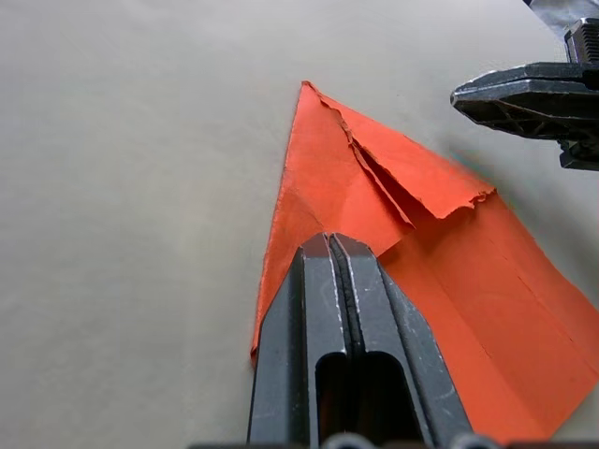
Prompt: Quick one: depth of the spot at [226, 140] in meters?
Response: 0.127 m

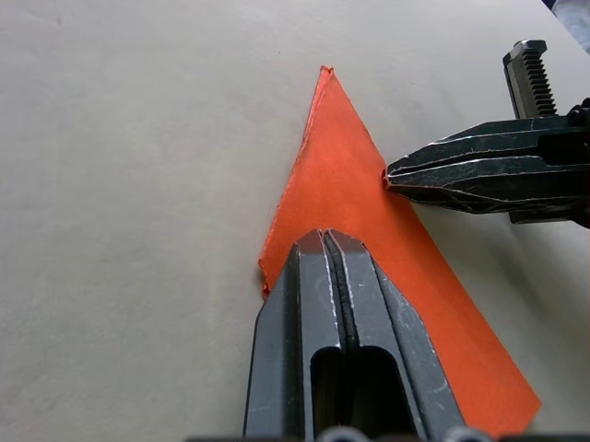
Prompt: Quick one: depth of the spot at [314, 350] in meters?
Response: 0.058 m

